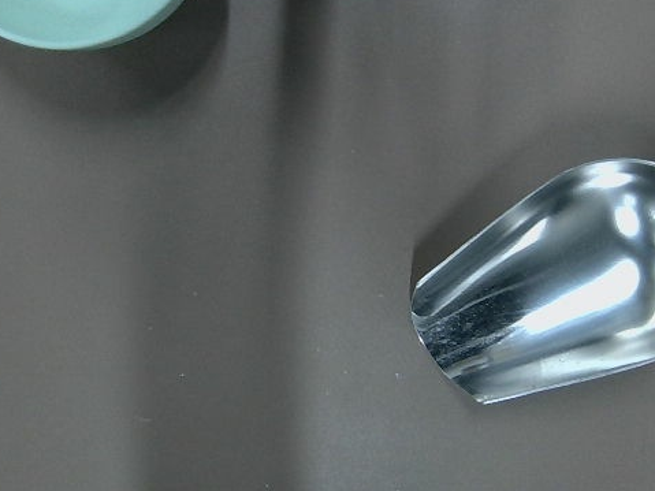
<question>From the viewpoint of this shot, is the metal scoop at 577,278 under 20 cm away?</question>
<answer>no</answer>
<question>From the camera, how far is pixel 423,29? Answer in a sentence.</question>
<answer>From the look of it, pixel 423,29 is 31.8 cm from the camera.</answer>
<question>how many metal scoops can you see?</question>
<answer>just one</answer>
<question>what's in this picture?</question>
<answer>a shiny metal scoop lies on a plain grey-brown surface, with the edge of a pale green round item showing at the top left.</answer>
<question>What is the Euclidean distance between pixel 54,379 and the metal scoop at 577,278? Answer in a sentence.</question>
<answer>Pixel 54,379 and the metal scoop at 577,278 are 27.6 cm apart.</answer>
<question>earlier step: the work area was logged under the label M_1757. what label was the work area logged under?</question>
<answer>it was logged under M_1757.</answer>
